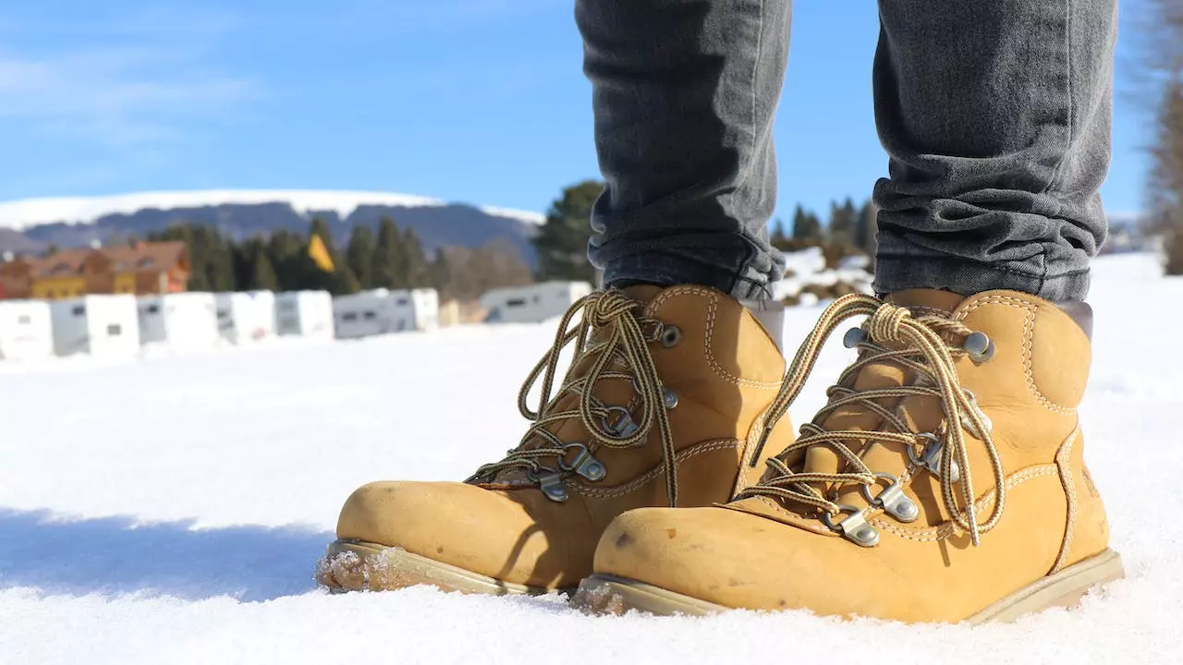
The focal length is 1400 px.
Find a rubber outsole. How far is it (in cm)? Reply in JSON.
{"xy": [997, 610], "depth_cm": 68.6}
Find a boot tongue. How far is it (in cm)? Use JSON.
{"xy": [903, 407], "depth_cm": 70.8}
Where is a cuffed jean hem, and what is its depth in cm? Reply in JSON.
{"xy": [974, 278], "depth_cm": 72.4}
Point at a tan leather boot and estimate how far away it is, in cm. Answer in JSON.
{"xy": [898, 479], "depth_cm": 68.6}
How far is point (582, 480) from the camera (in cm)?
78.3
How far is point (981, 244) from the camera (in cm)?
71.5
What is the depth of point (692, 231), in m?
0.855
